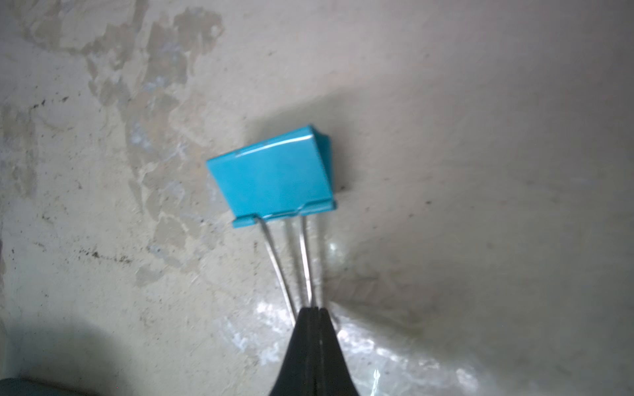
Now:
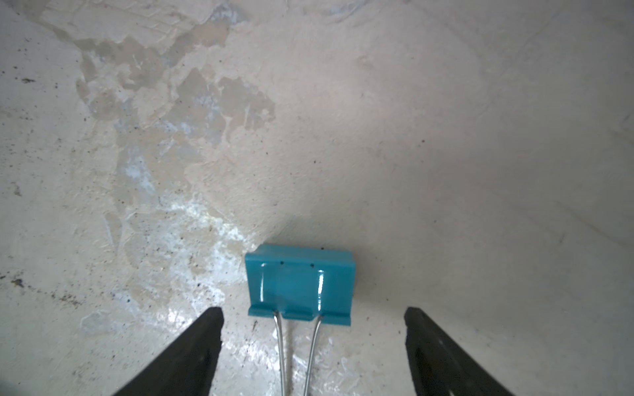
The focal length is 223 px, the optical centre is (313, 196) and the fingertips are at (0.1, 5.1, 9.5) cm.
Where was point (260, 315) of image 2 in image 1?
[245, 226]
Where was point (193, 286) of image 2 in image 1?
[199, 223]
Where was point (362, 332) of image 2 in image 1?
[365, 226]
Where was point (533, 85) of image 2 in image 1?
out of view
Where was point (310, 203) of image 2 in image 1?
[276, 101]
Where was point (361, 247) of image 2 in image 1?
[339, 126]
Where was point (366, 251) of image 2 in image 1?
[347, 130]
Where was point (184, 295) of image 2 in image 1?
[194, 233]
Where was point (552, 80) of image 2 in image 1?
out of view
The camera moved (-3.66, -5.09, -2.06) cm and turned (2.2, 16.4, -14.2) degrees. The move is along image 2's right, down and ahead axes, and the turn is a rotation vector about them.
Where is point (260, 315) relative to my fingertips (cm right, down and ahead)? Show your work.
Same point in image 1: (245, 226)
Lens distortion: small
Corrected for the turn = (245, 226) rotated by (-2.2, -16.4, 14.2) degrees = (159, 211)
Disparity in y = 211 - 315 = -104 px
Pixels from centre = 211 - 196 = 15 px
Depth = (focal length * move down - pixels from centre * move ahead) / disparity = (223 * (-5.09) - 15 * (-2.06)) / (-104) = (-1135.07 - (-30.9)) / (-104) = -1104.17 / (-104) = 10.6 cm
Right of the camera ~ -2.5 cm
Down from the camera ~ 5.3 cm
From the fingertips = (right, down, depth) - fingertips = (-2.5, 5.3, 10.6) - (0.1, 5.1, 9.5) = (-2.6, 0.2, 1.1) cm
Between the fingers? maybe
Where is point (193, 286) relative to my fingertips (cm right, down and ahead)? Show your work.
Same point in image 1: (199, 223)
Lens distortion: small
Corrected for the turn = (199, 223) rotated by (-2.2, -16.4, 14.2) degrees = (96, 194)
Disparity in x = 96 - 193 = -97 px
Pixels from centre = 96 - 313 = -217 px
Depth = (focal length * move right - pixels from centre * move ahead) / disparity = (223 * (-3.66) - (-217) * (-2.06)) / (-97) = (-816.18 - 447.02) / (-97) = -1263.2 / (-97) = 13.0 cm
Right of the camera ~ -7.0 cm
Down from the camera ~ 4.9 cm
From the fingertips = (right, down, depth) - fingertips = (-7.0, 4.9, 13.0) - (0.1, 5.1, 9.5) = (-7.1, -0.2, 3.5) cm
Between the fingers? no
